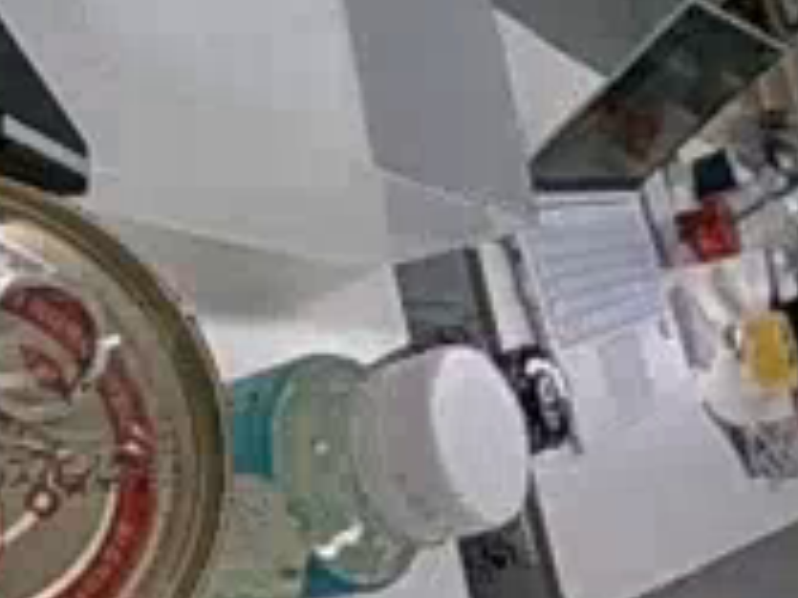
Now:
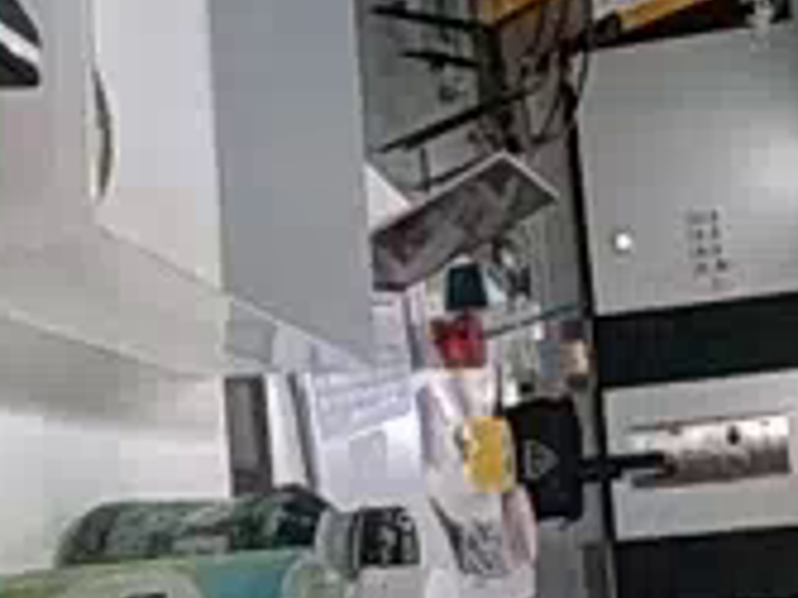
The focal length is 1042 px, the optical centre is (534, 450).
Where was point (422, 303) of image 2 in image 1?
[663, 197]
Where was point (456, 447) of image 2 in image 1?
[726, 345]
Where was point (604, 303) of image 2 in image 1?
out of view
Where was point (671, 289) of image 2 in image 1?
out of view
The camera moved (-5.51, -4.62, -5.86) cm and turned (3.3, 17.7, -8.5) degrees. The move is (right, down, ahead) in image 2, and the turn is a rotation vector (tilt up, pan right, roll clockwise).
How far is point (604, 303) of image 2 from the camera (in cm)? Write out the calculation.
In image 1: out of view, so can't triangulate
Depth: about 729.0 cm
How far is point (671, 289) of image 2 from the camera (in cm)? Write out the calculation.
In image 1: out of view, so can't triangulate
Depth: about 722.1 cm
